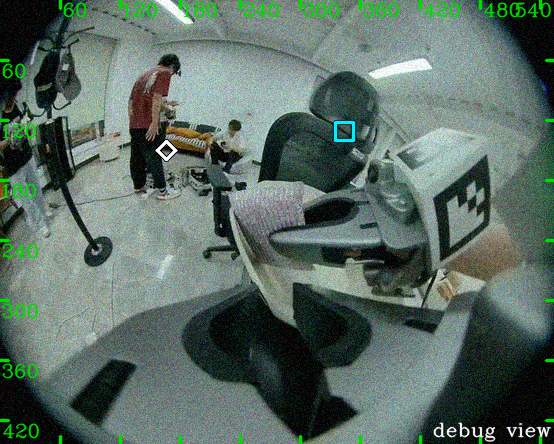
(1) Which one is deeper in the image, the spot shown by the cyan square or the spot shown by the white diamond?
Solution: the spot shown by the white diamond
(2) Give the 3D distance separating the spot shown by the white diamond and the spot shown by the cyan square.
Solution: approximately 346.7 cm
